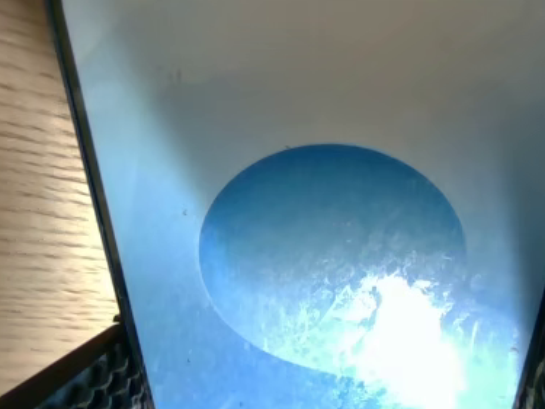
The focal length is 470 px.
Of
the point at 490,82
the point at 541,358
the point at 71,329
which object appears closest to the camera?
the point at 490,82

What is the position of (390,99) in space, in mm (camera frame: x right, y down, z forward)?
(16, -14, 63)

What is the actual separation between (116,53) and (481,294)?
2.63 inches

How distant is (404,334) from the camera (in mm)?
80

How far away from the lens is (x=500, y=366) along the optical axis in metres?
0.081

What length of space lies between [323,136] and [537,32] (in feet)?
0.103

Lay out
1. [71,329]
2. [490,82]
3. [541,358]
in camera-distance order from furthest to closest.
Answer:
[71,329] > [541,358] > [490,82]

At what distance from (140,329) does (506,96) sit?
7.2 centimetres

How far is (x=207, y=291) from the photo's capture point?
82mm

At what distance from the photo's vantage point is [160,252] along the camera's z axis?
0.080 m

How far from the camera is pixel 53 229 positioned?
136 mm

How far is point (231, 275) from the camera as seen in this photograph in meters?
0.080

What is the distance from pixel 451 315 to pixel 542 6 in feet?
0.163

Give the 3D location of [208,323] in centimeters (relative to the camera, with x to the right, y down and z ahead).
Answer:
(-1.1, 2.1, 8.5)

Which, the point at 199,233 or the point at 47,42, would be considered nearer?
the point at 199,233

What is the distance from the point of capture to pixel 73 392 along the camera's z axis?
3.19 inches

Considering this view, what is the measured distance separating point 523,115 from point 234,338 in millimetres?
60

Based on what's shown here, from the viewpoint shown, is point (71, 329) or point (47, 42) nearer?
point (47, 42)

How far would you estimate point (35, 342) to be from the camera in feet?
0.517

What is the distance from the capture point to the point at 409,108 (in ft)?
0.208

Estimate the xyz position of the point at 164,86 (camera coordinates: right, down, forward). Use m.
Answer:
(-0.015, -0.017, 0.068)

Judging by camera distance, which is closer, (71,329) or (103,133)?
(103,133)
